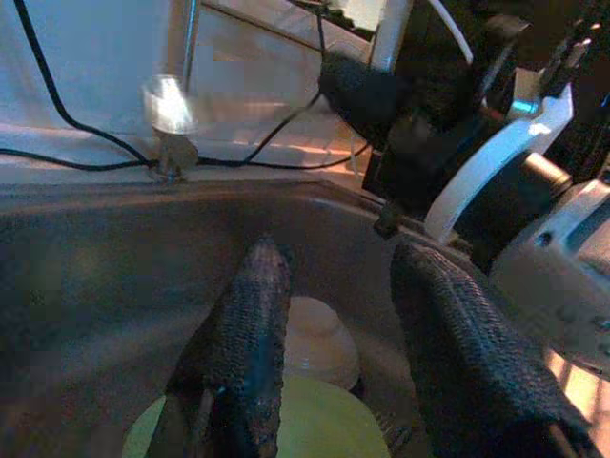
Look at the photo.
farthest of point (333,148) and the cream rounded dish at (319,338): point (333,148)
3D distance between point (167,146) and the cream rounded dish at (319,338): 27.9 cm
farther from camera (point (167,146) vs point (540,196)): point (167,146)
